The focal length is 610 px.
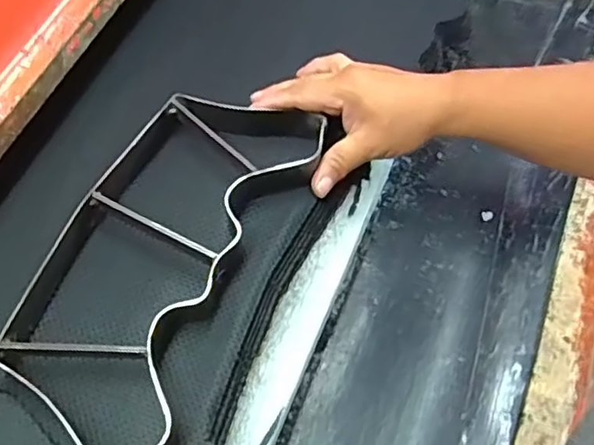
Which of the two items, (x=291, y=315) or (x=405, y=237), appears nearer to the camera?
(x=291, y=315)

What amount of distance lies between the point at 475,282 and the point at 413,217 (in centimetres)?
7.8

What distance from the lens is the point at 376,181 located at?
510 millimetres

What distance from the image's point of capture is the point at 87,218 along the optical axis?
45.6 cm

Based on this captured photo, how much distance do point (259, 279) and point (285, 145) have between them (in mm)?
123

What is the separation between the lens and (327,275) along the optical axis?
473 millimetres

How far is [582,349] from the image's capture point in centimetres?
46.5

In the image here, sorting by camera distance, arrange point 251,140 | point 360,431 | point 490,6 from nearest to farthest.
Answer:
point 360,431 < point 251,140 < point 490,6

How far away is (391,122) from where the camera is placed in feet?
1.510

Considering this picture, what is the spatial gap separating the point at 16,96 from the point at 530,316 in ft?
1.358

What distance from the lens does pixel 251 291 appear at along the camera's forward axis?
17.02 inches

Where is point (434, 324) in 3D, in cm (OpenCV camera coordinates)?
(10.5, 7.9, 48.3)

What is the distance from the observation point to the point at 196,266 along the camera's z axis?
44.0 centimetres

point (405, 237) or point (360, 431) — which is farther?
point (405, 237)

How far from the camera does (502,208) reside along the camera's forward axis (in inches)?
20.88

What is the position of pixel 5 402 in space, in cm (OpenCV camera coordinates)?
(-19.1, 11.8, 38.1)

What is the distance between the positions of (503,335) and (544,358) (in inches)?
1.31

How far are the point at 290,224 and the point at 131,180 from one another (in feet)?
0.474

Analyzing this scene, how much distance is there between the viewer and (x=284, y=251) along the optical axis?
0.455 m

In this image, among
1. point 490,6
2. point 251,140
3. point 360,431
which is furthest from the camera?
point 490,6

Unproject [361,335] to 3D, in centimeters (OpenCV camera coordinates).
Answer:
(4.9, 8.8, 47.7)

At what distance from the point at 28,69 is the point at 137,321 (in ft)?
0.700
